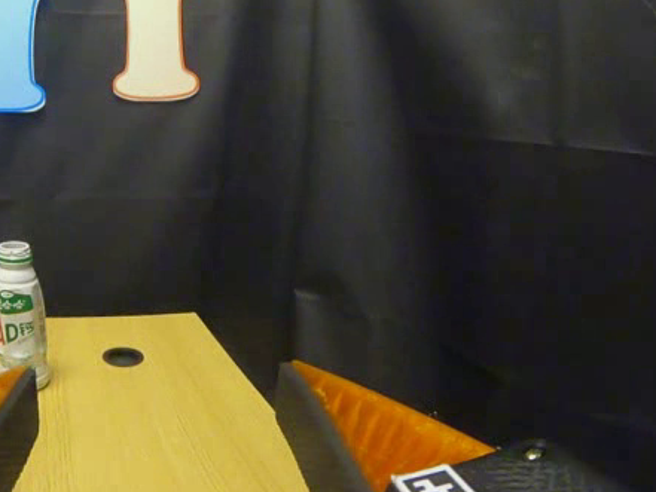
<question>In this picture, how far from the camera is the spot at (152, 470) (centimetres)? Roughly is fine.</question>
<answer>39 cm or so.</answer>
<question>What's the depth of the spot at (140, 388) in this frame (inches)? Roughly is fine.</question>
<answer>Around 21 in.</answer>
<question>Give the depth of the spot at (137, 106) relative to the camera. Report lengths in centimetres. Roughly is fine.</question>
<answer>About 82 cm from the camera.</answer>
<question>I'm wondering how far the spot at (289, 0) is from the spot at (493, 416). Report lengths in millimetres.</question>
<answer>Estimated: 1014 mm.</answer>
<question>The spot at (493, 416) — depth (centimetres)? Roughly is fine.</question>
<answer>I'd say 74 cm.</answer>
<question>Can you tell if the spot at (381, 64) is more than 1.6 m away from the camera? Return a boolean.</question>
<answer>false</answer>
